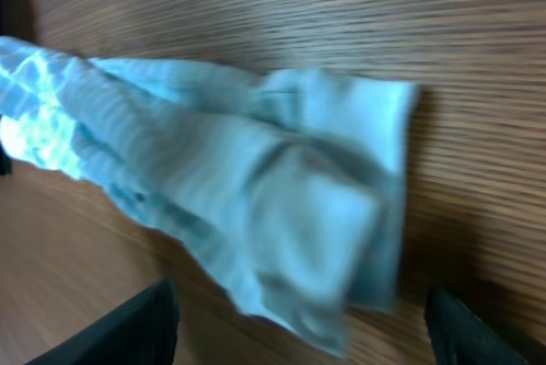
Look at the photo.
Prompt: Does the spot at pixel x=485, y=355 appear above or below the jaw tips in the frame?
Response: below

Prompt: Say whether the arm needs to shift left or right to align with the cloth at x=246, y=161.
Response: left

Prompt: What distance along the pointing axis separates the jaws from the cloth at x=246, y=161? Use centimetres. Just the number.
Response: 3.1

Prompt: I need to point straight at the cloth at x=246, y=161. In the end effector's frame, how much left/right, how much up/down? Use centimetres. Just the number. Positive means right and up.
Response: (-2.0, 2.6)

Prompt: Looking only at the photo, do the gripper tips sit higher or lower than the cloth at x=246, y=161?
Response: lower

